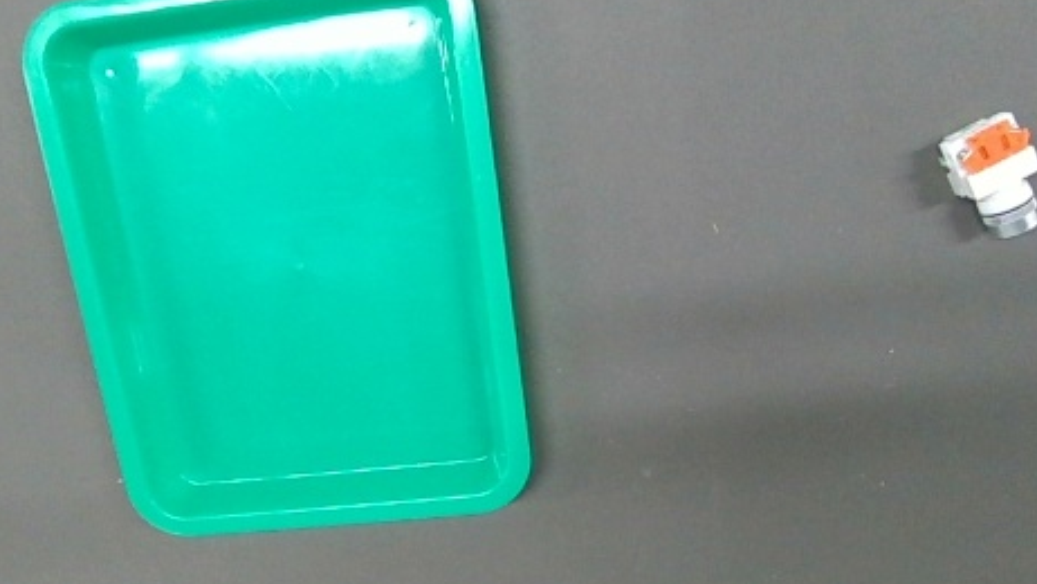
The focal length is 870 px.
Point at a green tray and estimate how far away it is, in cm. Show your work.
Pixel: (268, 156)
Opposite edges: (77, 282), (500, 222)
Span in the image = √((500 - 77)² + (282 - 222)²) = 427 px
Actual span ≈ 26.1 cm
Distance from the camera = focal length × actual span / span in the image = 870 × 26.1 / 427 = 53.2 cm
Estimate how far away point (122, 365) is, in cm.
54.4
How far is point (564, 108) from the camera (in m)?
0.505
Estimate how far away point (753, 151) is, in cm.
50.2
